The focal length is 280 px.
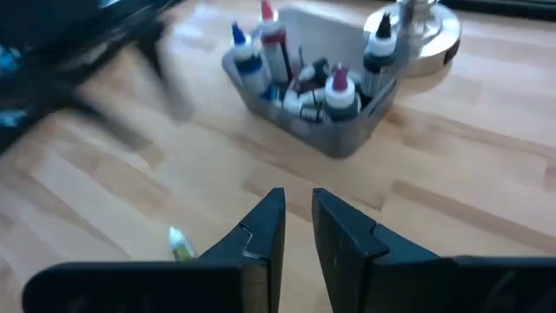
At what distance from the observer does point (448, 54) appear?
368mm

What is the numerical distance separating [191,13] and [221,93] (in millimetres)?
269

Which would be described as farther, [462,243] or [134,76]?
[134,76]

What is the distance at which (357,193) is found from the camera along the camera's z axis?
1.016 feet

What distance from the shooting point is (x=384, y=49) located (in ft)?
0.953

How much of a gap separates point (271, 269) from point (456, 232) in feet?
0.905

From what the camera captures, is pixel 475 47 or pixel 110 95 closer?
pixel 475 47

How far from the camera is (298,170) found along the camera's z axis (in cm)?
33.9

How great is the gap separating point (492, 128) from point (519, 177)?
0.064 metres

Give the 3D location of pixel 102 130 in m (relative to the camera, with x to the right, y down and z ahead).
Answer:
(-0.274, -0.040, 0.444)

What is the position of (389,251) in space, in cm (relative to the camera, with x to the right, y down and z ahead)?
(2.4, 2.0, 6.0)

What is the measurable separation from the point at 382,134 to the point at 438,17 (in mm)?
182

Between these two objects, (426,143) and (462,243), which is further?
(426,143)

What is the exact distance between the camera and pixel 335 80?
0.846 feet

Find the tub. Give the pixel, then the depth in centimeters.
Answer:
(303, 83), 40.3 centimeters

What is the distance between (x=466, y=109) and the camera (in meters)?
0.340

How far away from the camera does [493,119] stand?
326 millimetres

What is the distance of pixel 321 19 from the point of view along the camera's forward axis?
1.192 feet
